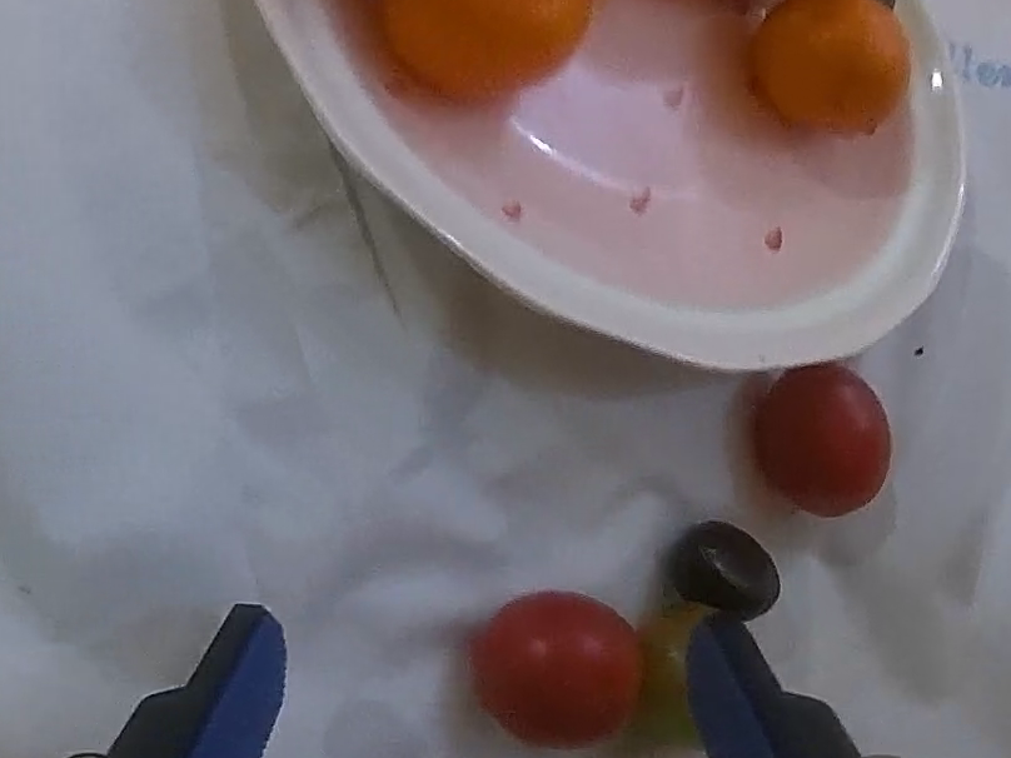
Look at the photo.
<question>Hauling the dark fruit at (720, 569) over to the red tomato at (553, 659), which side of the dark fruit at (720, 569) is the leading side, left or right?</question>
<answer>left</answer>
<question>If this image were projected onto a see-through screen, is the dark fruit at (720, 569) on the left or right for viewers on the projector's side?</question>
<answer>right</answer>
